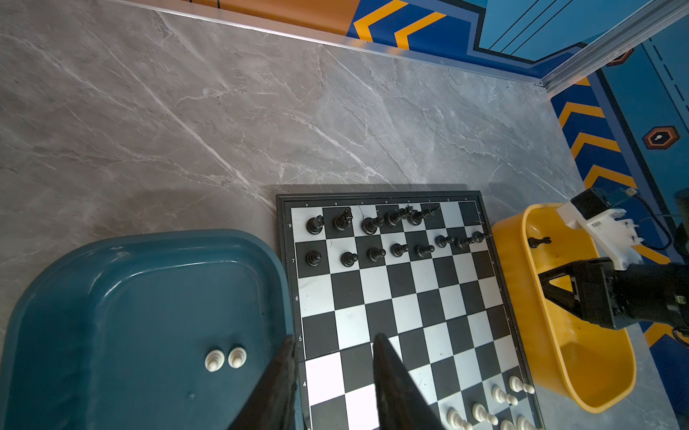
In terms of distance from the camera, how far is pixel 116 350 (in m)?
0.20

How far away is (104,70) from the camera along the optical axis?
257mm

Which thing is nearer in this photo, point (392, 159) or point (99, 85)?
point (99, 85)

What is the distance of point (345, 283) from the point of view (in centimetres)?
26.7

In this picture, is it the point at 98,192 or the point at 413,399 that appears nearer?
the point at 413,399

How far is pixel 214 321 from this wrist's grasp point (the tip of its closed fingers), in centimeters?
18.3

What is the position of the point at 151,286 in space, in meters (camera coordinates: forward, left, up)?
(0.219, 0.167, -0.064)

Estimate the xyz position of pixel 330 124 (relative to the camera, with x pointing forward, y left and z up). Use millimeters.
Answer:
(341, 8, 114)

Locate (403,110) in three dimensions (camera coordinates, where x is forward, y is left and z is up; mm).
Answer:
(399, -111, 156)

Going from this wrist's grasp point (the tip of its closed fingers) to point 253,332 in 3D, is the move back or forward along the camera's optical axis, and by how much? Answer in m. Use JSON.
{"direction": "forward", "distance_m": 0.144}

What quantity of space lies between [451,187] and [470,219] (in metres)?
0.06

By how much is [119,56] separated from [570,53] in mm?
875

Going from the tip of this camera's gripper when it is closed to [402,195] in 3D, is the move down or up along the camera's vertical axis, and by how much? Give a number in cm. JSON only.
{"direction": "up", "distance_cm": 7.0}

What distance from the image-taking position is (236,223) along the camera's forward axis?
0.26 metres

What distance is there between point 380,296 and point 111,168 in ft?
1.00

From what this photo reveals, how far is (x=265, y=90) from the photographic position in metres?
0.32

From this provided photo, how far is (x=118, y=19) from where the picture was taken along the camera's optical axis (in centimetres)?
27.6

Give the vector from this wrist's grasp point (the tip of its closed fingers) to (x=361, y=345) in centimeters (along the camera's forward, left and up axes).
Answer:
(16.1, -2.8, -8.3)

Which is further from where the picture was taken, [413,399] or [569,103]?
[569,103]

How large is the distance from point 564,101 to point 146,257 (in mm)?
923

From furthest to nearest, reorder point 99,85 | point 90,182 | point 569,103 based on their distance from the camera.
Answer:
point 569,103, point 99,85, point 90,182

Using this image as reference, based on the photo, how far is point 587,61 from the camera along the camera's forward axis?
22.40 inches

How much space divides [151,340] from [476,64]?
2.368ft

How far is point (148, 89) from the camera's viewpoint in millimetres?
267

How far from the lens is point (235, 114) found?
0.968 ft

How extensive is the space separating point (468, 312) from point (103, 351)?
1.251 ft

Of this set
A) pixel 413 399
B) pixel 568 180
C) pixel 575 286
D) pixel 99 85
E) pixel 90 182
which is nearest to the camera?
pixel 413 399
